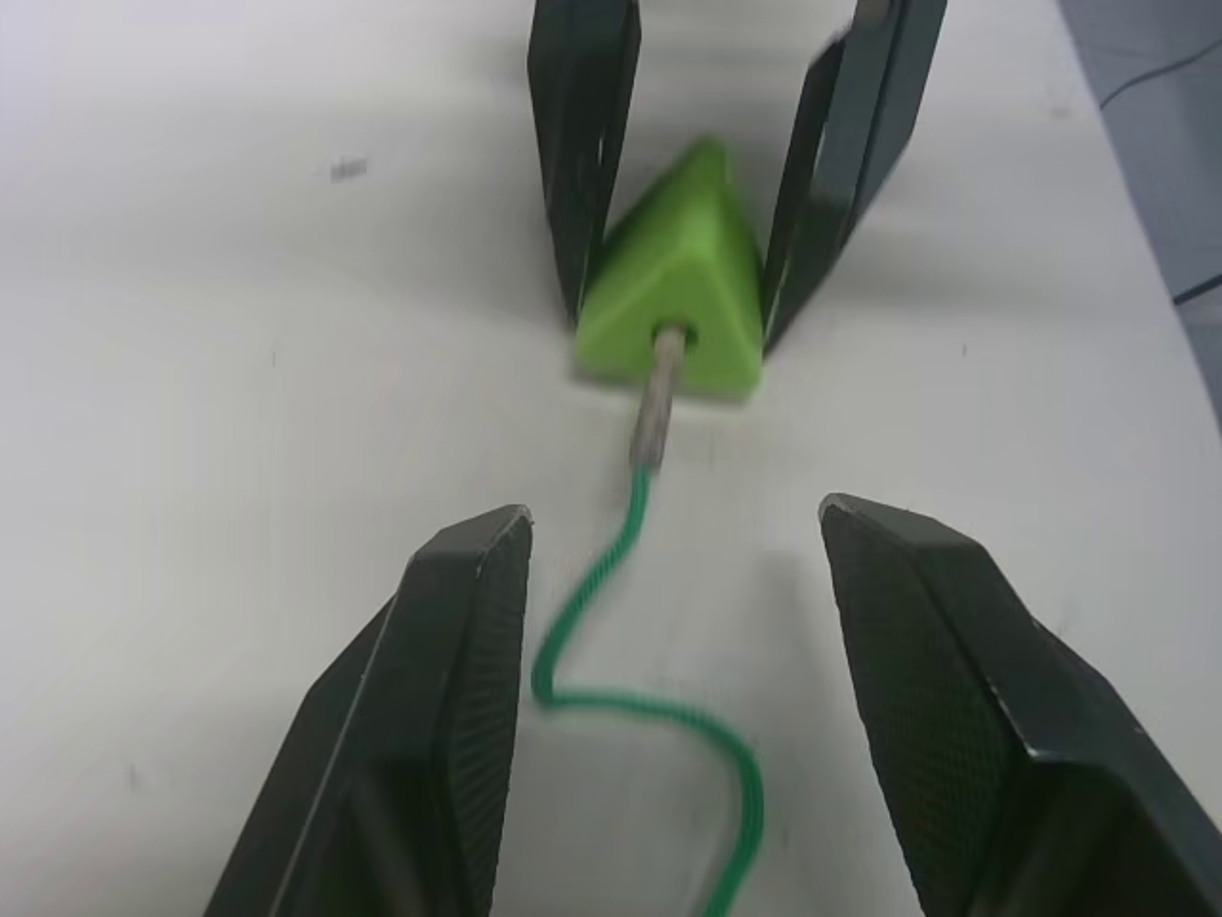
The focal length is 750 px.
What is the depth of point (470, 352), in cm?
12.6
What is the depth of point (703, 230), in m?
0.109
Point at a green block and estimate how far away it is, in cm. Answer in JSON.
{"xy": [680, 262], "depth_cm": 10.8}
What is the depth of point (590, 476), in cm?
11.5
